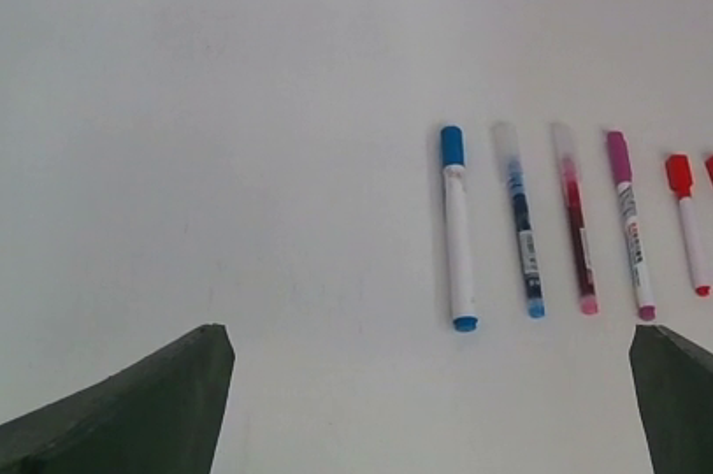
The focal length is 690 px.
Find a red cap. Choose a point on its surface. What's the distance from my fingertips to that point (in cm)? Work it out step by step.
Where the fingertips would meet: pixel (427, 343), depth ≈ 14.9 cm
Red cap: pixel (680, 178), depth ≈ 48.5 cm
Ahead = object depth − fingertip depth = 48.5 − 14.9 = 33.6 cm
Right of the fingertips ≈ 17.5 cm
Down from the fingertips ≈ -7.5 cm
Distance = √(ahead² + right² + down²) = √(33.6² + 17.5² + (-7.5)²) = 38.6 cm
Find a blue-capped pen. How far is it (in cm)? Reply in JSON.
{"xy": [504, 132], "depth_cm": 48.6}
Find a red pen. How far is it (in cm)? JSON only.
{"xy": [562, 137], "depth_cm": 49.2}
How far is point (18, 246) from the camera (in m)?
0.400
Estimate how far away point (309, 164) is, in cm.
45.2
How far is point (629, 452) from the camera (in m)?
0.407
